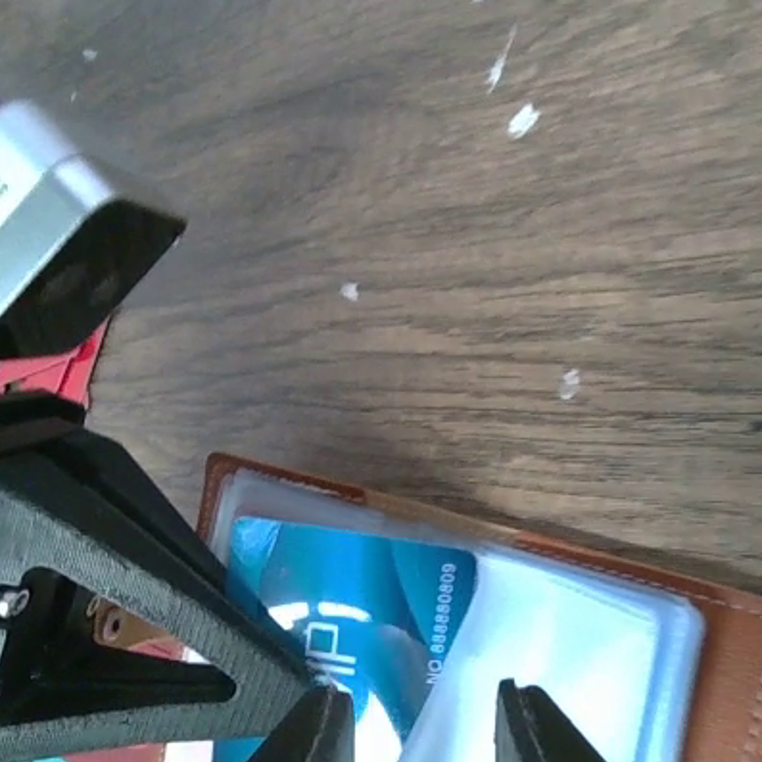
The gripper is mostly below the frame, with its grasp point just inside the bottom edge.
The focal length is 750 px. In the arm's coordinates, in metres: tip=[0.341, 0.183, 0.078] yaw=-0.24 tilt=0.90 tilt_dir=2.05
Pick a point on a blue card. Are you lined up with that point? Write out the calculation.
Blue card: at (373, 605)
Going straight down, the gripper lands at: (615, 693)
Error right in the picture ≈ -0.048 m
Error up in the picture ≈ 0.015 m
Picture right, in the arm's axes = (cos(yaw), sin(yaw)) = (cos(-0.24), sin(-0.24)) = (0.971, -0.238)
Picture up, in the arm's axes = (-sin(yaw), cos(yaw)) = (0.238, 0.971)
Move = error right × picture right + error up × picture up = -0.048 × (0.971, -0.238) + 0.015 × (0.238, 0.971) = (-0.043, 0.026) m
Target = tip + move = (0.341, 0.183) + (-0.043, 0.026) = (0.298, 0.209) m
Length of the move = √((-0.043)² + 0.026²) = 0.050 m
Lined up (within 0.02 m)? 0.050 ≥ 0.02, so no
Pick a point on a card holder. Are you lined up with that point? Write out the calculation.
Card holder: at (753, 634)
Going straight down, the gripper lands at: (615, 693)
Error right in the picture ≈ 0.023 m
Error up in the picture ≈ 0.011 m
Picture right, in the arm's axes = (cos(yaw), sin(yaw)) = (cos(-0.24), sin(-0.24)) = (0.971, -0.238)
Picture up, in the arm's axes = (-sin(yaw), cos(yaw)) = (0.238, 0.971)
Move = error right × picture right + error up × picture up = 0.023 × (0.971, -0.238) + 0.011 × (0.238, 0.971) = (0.025, 0.005) m
Target = tip + move = (0.341, 0.183) + (0.025, 0.005) = (0.366, 0.188) m
Length of the move = √(0.025² + 0.005²) = 0.025 m
Lined up (within 0.02 m)? 0.025 ≥ 0.02, so no
